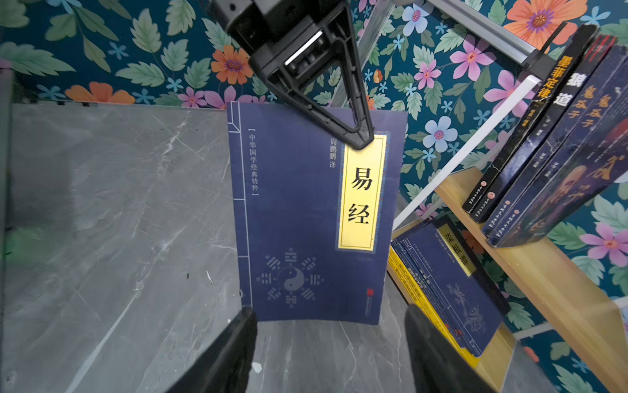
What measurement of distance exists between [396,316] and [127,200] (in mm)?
475

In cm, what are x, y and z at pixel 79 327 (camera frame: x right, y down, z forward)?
(-26.0, 13.4, 23.1)

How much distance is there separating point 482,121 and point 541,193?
344mm

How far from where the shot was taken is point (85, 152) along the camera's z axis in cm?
33.7

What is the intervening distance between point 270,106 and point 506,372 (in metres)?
0.56

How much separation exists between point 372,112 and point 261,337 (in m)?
0.30

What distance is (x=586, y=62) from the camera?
216 mm

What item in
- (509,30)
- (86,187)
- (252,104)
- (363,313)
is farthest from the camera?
(509,30)

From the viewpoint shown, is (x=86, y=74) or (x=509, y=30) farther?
(x=509, y=30)

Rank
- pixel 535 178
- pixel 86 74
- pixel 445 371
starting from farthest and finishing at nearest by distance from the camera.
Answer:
pixel 86 74
pixel 535 178
pixel 445 371

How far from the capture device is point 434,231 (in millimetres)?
430

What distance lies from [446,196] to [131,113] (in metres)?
0.57

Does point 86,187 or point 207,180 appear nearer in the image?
point 86,187

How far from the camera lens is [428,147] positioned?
62.5 cm

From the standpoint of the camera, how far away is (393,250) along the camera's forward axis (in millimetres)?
417

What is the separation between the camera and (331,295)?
0.663 feet

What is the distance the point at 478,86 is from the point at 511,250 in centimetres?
38.9

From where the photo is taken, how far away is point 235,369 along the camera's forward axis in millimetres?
71

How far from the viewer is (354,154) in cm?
16.6

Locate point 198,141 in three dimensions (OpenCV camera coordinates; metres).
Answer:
(-0.264, -0.091, 0.446)

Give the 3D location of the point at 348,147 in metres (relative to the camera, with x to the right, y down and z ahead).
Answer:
(0.015, -0.029, 0.165)

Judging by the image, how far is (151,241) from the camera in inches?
11.99

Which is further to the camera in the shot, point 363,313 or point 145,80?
point 145,80
